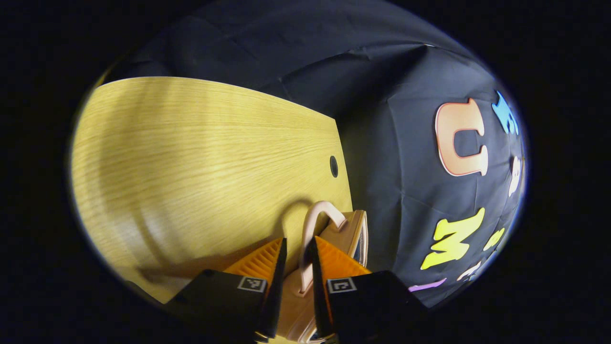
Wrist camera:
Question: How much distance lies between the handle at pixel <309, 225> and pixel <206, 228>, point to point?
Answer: 9.1 cm

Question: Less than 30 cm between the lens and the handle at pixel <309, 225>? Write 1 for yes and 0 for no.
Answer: 1

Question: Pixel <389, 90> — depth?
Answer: 31.6 cm

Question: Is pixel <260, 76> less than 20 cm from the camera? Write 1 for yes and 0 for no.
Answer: 0

